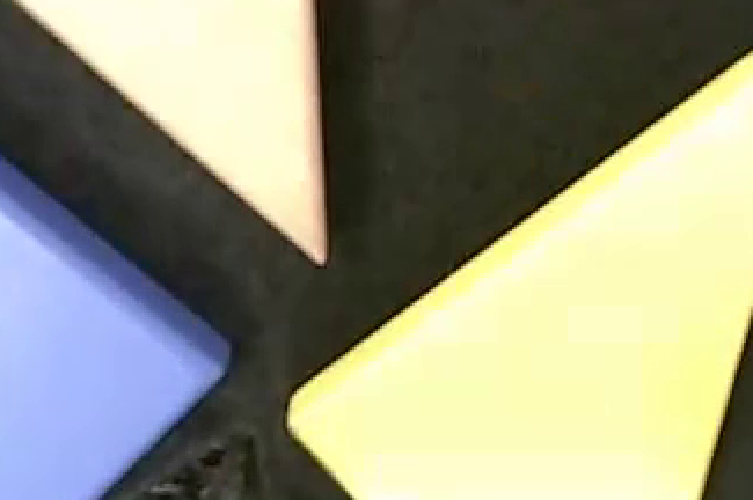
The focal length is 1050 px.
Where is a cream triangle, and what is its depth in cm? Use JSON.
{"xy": [195, 45], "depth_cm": 10.7}
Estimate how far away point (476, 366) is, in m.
0.123
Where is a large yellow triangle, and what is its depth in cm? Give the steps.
Location: (578, 415)
Opposite edges: (399, 313), (727, 404)
Size in the image = √((727 - 399)² + (404 - 313)²) = 340 px
Actual size ≈ 4.0 cm
Depth = focal length × actual size / size in the image = 1050 × 4.0 / 340 = 12.4 cm
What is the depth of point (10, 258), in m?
0.118
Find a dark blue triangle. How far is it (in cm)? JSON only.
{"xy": [33, 346], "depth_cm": 12.2}
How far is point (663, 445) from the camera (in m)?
0.126
